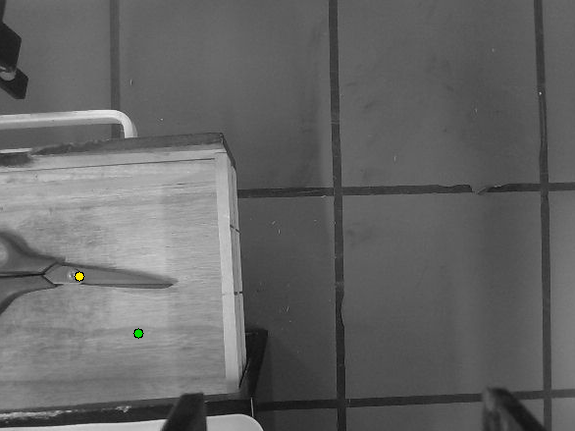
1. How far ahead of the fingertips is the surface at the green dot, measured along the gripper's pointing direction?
21.1 cm
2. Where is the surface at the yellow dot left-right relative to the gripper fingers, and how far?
left: 20.1 cm
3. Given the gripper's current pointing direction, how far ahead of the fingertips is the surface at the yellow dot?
21.3 cm
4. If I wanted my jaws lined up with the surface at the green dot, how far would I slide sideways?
left: 15.3 cm
